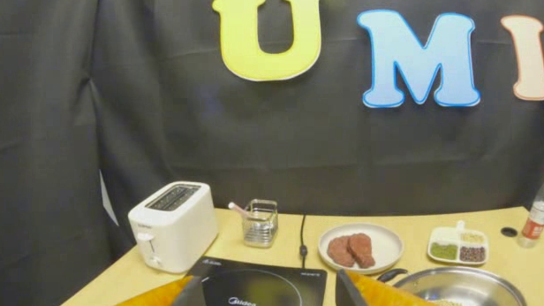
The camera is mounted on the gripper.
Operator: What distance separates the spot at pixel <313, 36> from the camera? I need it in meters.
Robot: 0.744 meters.
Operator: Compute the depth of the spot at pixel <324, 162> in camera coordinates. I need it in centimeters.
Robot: 85.1 centimeters.
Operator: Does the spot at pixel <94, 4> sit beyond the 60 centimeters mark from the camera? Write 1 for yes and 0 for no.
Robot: 1
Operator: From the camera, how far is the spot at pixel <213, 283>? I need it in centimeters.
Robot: 49.8 centimeters.
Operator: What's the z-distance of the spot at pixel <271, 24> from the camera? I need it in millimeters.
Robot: 767 millimeters.
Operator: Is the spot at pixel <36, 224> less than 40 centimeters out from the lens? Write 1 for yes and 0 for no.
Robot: 0
